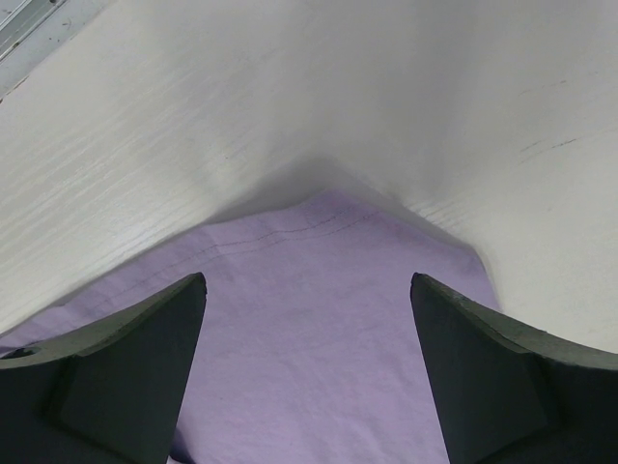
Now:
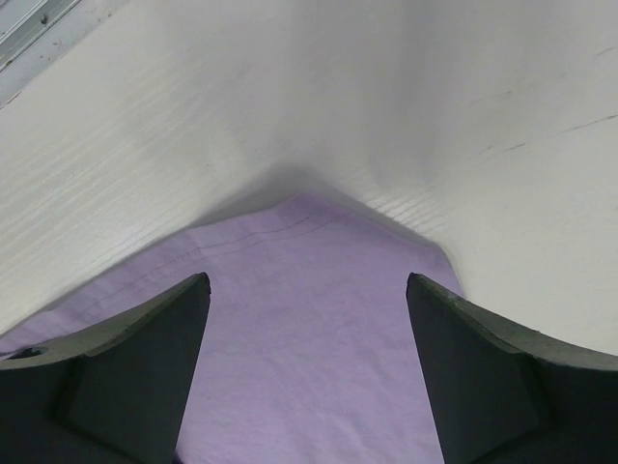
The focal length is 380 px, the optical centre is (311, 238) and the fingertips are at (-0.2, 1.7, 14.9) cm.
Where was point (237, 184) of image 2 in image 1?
[257, 178]
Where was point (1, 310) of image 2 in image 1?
[10, 304]
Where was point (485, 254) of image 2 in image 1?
[523, 259]
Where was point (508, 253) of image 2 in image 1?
[549, 258]
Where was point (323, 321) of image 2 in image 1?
[344, 324]
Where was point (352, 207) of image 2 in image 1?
[381, 205]
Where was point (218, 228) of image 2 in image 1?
[237, 226]
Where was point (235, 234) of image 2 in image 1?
[254, 232]
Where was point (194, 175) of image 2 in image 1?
[211, 169]
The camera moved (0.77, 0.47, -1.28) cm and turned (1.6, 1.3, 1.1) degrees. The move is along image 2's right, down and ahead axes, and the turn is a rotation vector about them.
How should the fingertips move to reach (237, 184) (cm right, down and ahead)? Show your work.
Match in image 1: (257, 178)
Lens distortion: small, but the point shifts too little to triangulate reliably
Depth by eye ≈ 18.6 cm
Right of the camera = (x − centre x) × depth / focal length = (237 − 311) × 18.6 / 380 = -3.6 cm
Down from the camera = (y − centre y) × depth / focal length = (184 − 238) × 18.6 / 380 = -2.6 cm
Offset = (right, down, depth) − fingertips = (-3.6, -2.6, 18.6) − (-0.2, 1.7, 14.9) = (-3.4, -4.3, 3.7) cm
If I closed now, would that point be between the fingertips? no
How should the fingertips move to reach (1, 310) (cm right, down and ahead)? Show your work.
Match in image 1: (10, 304)
Lens distortion: small
With the camera's turn undone = (10, 304) rotated by (-1.6, -1.3, -1.1) degrees = (-5, 322)
Disparity in y = 322 − 310 = 12 px
Pixels from centre = 322 − 238 = 84 px
Depth = (focal length × move down − pixels from centre × move ahead) / disparity = (380 × 0.47 − 84 × (-1.28)) / 12 = (178.6 − (-107.52)) / 12 = 286.12 / 12 = 23.8 cm
Right of the camera ≈ -19.7 cm
Down from the camera ≈ 4.6 cm
Offset = (right, down, depth) − fingertips = (-19.7, 4.6, 23.8) − (-0.2, 1.7, 14.9) = (-19.5, 2.9, 8.9) cm
If I closed now, would that point be between the fingertips? no
